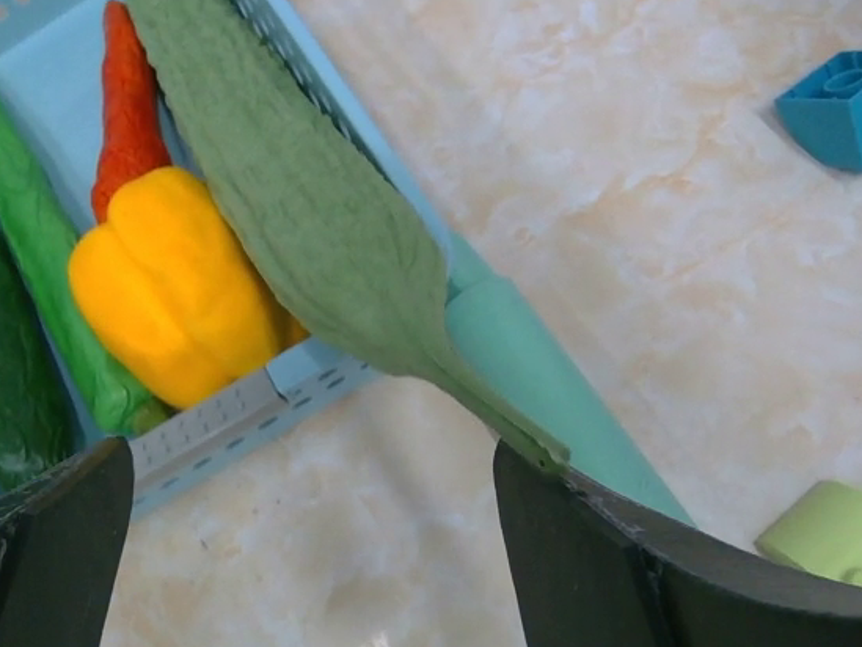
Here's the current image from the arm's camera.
Imagine wiping the image blank with a sideways stroke beginning at the left border. Does the yellow pepper at column 186, row 314 vanish ahead of the centre point? Yes
Scanning the gripper right-to-left across the camera view, does it line up with the yellow pepper at column 186, row 314 after or before crossing where it is now? After
